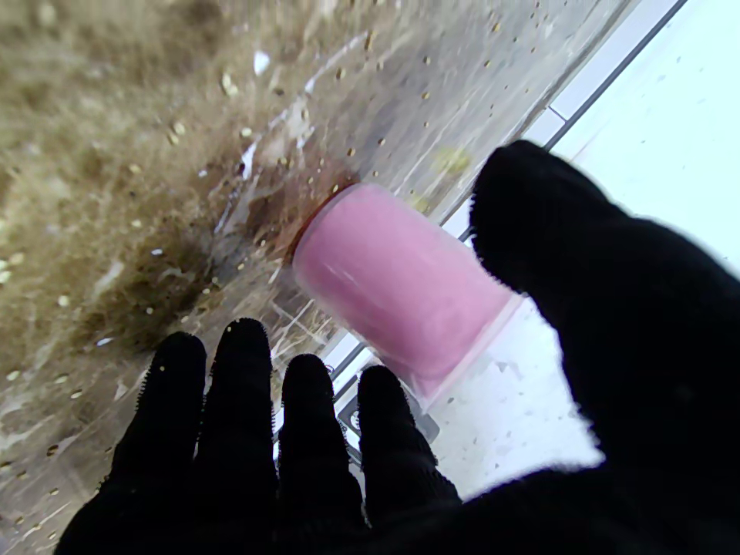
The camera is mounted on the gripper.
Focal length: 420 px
Between the point at 451,92 and the point at 1,239, the one lying at greater depth is the point at 451,92.
From the viewpoint of this photo, the point at 723,116 is 52.1 cm away.
The camera is separated from the point at 317,170 by 15.1 cm.
The depth of the point at 499,456 is 49.2 cm.
The picture puts the point at 60,101 at a depth of 6.4 cm.
The distance from the point at 647,129 to the point at 60,101 is 61.7 cm.
